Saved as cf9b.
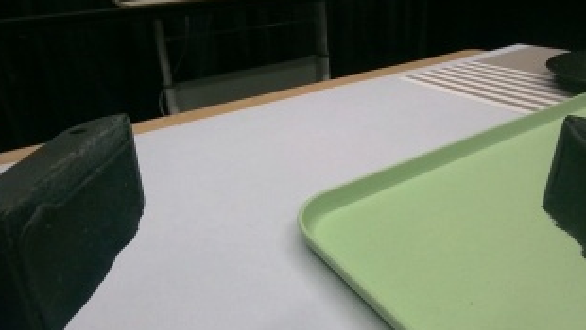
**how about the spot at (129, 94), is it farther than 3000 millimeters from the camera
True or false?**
false

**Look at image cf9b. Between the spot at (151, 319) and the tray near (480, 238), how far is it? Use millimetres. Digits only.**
182

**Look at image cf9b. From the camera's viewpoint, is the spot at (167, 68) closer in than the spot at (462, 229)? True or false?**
false

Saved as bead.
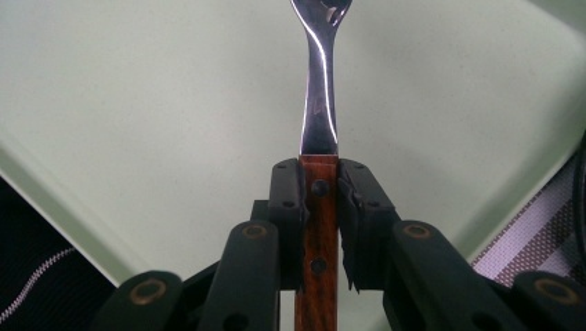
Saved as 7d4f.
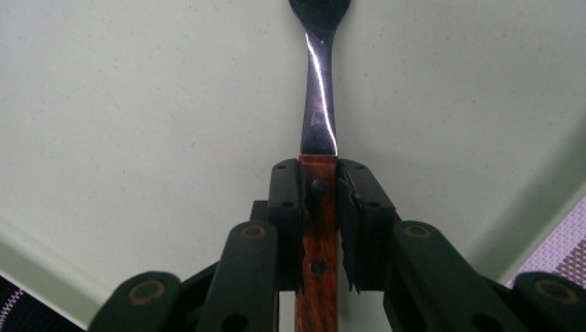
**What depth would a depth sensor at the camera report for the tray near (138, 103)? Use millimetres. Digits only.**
134

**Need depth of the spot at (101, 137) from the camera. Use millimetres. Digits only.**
141

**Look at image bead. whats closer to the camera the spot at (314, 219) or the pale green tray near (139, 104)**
spot at (314, 219)

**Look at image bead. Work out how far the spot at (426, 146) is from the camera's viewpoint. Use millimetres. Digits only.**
161

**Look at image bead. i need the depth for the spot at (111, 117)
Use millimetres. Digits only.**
195

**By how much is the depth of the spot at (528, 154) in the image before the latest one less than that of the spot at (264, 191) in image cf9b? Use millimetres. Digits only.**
162

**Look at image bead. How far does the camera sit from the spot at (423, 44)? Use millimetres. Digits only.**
160

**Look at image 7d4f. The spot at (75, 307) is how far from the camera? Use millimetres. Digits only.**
155

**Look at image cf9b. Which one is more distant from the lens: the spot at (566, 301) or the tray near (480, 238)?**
tray near (480, 238)

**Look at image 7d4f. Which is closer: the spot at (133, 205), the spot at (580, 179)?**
spot at (580, 179)

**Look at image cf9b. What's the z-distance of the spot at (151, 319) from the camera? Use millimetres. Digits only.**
206

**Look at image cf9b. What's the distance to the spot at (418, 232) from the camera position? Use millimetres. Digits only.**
245

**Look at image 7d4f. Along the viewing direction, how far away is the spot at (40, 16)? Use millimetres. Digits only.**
135

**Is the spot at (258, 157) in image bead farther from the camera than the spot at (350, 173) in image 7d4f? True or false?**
true

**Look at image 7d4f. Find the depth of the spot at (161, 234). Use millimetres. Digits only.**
145

